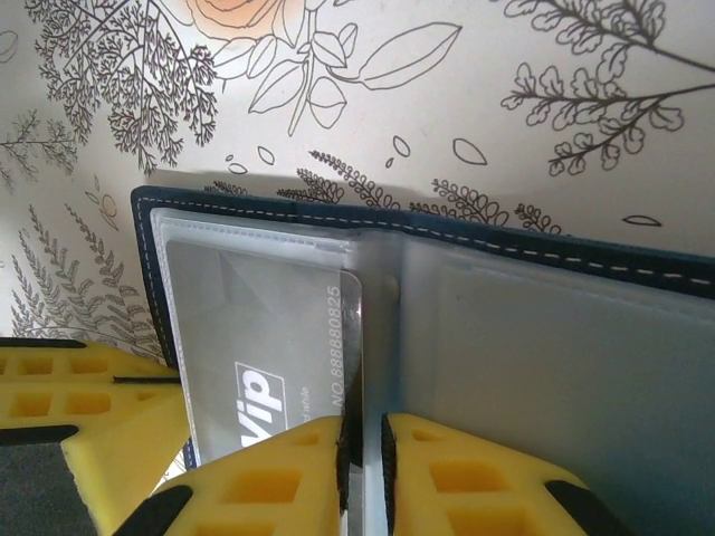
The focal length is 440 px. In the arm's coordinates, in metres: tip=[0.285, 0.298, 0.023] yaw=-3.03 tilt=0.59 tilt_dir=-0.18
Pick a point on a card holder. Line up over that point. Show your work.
Card holder: pixel (562, 351)
Where the gripper would land: (366, 433)
Offset right in the picture ≈ 0.036 m
Offset up in the picture ≈ 0.026 m
Picture right, in the arm's axes = (cos(yaw), sin(yaw)) = (cos(-3.03), sin(-3.03)) = (-0.994, -0.111)
Picture up, in the arm's axes = (-sin(yaw), cos(yaw)) = (0.111, -0.994)
Move = offset right · picture right + offset up · picture up = 0.036 · (-0.994, -0.111) + 0.026 · (0.111, -0.994) = (-0.033, -0.030) m
New position = tip + move = (0.285, 0.298) + (-0.033, -0.030) = (0.252, 0.268) m
Distance to move = √((-0.033)² + (-0.030)²) = 0.045 m
Already lined up (within 0.02 m)? 0.045 ≥ 0.02, so no
